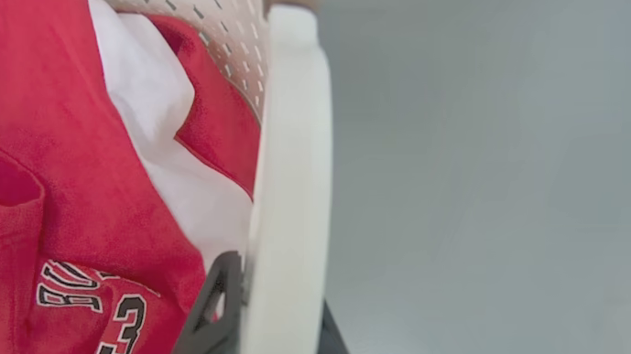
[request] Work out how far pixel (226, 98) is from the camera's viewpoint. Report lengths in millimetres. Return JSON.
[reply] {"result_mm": 156}
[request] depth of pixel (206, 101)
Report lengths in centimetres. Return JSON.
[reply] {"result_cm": 15.5}
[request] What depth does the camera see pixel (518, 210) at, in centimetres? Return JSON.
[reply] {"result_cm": 27.9}
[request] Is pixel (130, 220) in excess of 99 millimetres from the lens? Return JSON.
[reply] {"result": true}
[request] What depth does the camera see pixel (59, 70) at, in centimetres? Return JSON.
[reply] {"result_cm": 14.2}
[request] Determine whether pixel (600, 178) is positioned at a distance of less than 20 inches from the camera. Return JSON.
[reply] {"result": true}
